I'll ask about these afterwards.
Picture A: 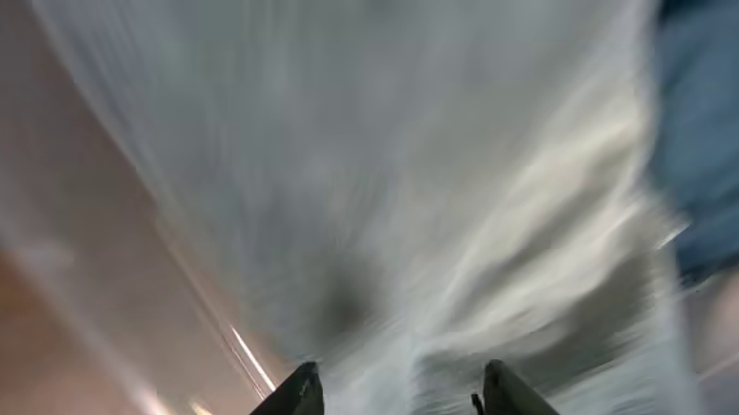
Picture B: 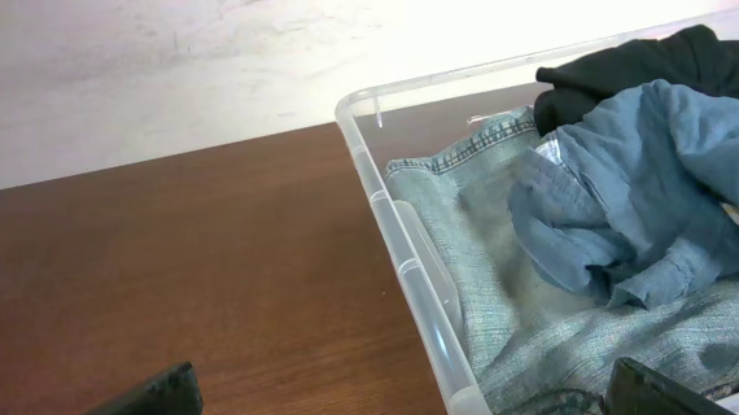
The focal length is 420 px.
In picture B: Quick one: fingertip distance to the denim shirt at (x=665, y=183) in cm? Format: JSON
{"result_cm": 16.9}
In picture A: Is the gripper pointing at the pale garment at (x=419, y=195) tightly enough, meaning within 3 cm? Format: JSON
{"result": true}
